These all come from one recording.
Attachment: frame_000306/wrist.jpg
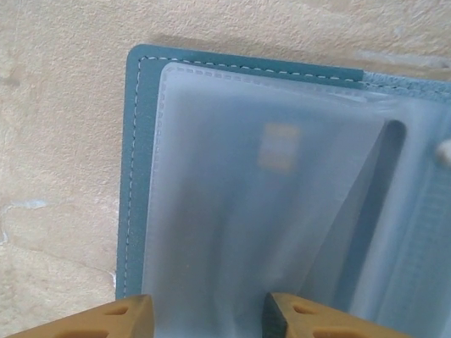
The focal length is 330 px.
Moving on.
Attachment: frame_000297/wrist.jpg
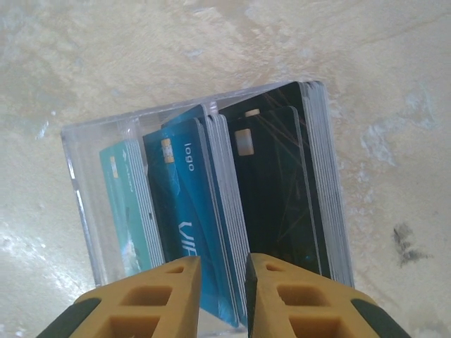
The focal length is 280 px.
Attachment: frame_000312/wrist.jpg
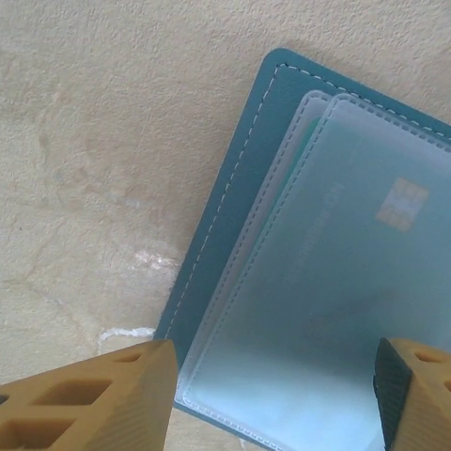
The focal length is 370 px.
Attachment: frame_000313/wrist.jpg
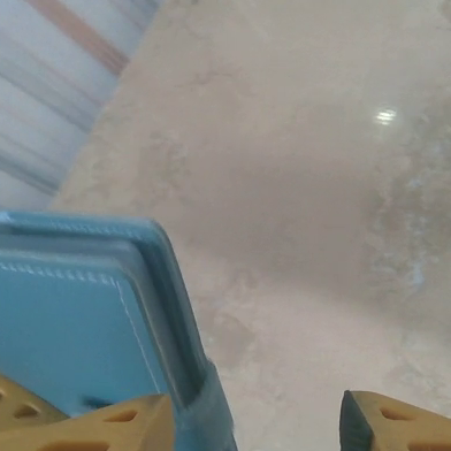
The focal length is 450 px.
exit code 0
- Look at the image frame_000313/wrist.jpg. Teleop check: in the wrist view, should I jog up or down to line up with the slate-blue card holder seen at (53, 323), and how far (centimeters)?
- Up: 0.9 cm
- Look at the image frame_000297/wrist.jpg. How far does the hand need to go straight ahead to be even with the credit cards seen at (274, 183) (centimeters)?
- 2.7 cm
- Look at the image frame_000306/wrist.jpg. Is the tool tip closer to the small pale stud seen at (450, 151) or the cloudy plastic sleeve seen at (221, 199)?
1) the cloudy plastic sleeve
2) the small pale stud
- 1)
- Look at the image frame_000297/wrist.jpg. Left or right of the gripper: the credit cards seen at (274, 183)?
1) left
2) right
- 2)
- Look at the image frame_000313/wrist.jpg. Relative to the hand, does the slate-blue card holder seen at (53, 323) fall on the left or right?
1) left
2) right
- 1)
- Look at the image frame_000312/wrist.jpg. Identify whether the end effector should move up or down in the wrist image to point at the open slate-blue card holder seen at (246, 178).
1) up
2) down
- 1)
